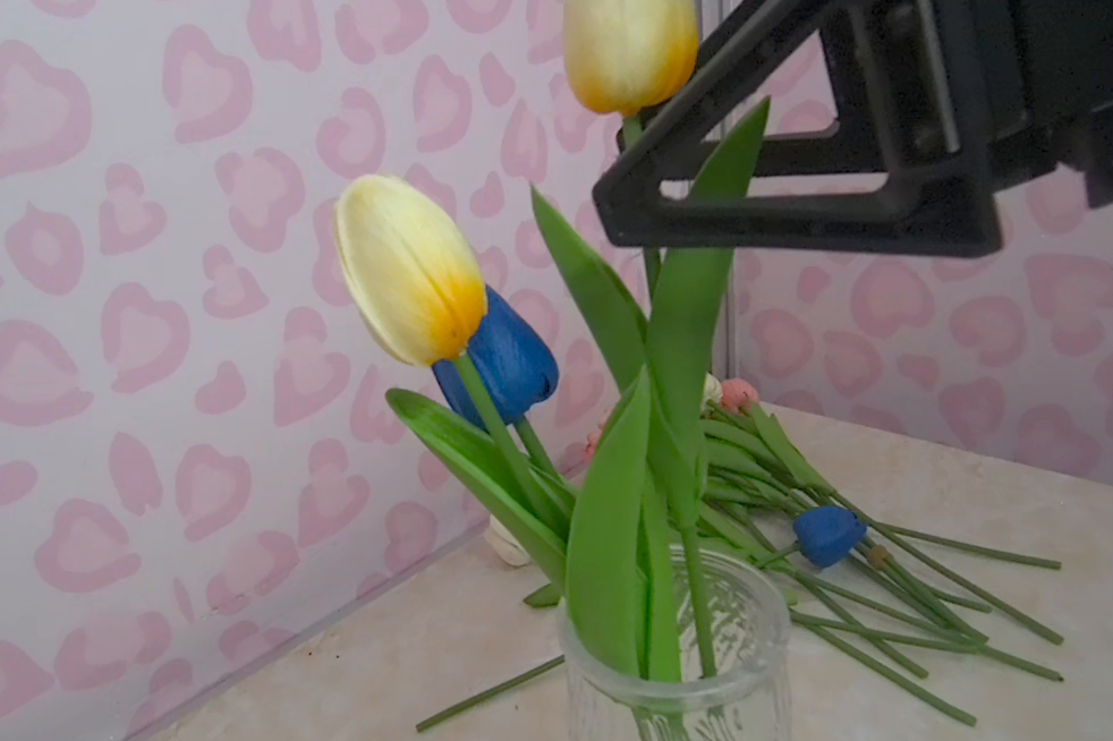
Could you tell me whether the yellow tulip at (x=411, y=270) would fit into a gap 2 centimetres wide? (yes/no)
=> no
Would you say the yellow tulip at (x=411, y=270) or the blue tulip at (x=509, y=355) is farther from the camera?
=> the blue tulip
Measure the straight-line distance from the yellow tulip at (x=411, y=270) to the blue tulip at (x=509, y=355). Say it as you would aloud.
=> five centimetres
